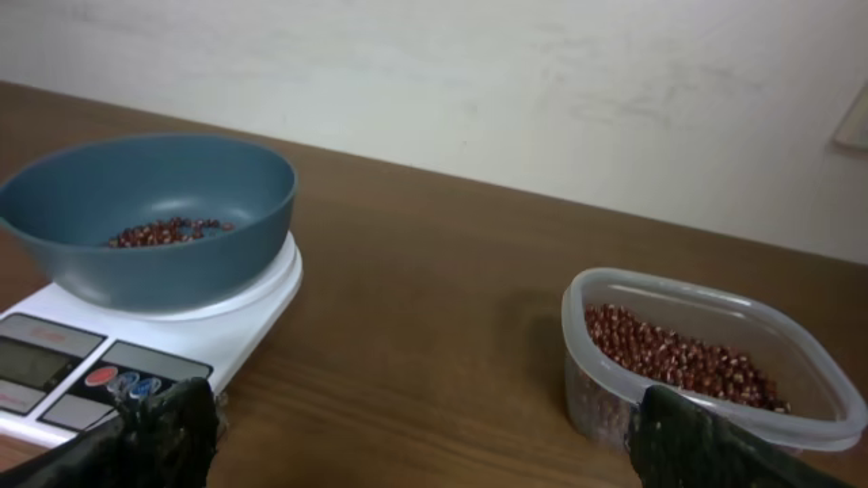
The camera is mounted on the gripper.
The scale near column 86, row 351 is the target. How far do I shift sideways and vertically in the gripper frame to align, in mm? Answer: left: 209 millimeters, then down: 98 millimeters
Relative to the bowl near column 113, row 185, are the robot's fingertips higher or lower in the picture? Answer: lower
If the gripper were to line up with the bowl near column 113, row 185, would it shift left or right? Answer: left
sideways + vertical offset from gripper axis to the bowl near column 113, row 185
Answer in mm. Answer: left: 241 millimeters, then down: 26 millimeters
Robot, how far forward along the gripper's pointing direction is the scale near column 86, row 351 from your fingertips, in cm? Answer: about 13.9 centimeters
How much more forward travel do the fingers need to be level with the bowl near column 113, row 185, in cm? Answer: about 24.5 centimeters
